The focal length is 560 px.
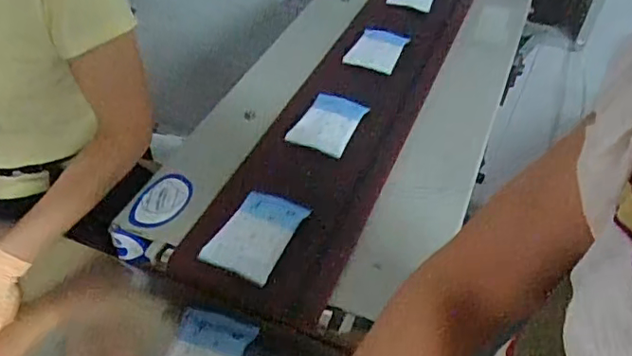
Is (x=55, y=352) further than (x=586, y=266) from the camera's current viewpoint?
Yes

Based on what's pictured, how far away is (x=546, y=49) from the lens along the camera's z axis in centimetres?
143.2

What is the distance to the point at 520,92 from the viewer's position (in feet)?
5.00

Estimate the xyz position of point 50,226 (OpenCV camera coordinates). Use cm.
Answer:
(-38.2, 7.1, 80.3)

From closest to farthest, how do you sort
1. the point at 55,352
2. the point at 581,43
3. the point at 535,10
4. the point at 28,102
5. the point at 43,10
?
the point at 43,10 < the point at 28,102 < the point at 55,352 < the point at 535,10 < the point at 581,43

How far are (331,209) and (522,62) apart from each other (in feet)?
2.55

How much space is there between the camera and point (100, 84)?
70.8cm

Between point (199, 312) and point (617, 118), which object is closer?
point (617, 118)

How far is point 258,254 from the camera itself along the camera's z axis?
26.74 inches

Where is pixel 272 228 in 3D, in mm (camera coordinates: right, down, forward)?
(-56, 65, 710)

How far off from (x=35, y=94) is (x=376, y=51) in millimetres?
582

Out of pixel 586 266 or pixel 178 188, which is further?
pixel 178 188

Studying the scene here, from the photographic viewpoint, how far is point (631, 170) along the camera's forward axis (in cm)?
25.1

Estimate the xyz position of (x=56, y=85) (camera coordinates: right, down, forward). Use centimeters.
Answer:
(-32.6, -11.5, 70.8)

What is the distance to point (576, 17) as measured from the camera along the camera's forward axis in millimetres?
1421

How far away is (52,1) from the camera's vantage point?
65.2 cm

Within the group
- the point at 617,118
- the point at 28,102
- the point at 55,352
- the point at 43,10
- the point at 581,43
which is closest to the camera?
the point at 617,118

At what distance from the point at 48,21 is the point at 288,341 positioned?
48.5 centimetres

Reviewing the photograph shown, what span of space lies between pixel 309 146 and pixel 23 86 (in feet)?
1.28

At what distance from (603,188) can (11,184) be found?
760 mm

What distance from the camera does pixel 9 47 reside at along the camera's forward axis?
679 mm

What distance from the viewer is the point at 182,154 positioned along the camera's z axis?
1194mm

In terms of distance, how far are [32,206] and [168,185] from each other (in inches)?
8.11
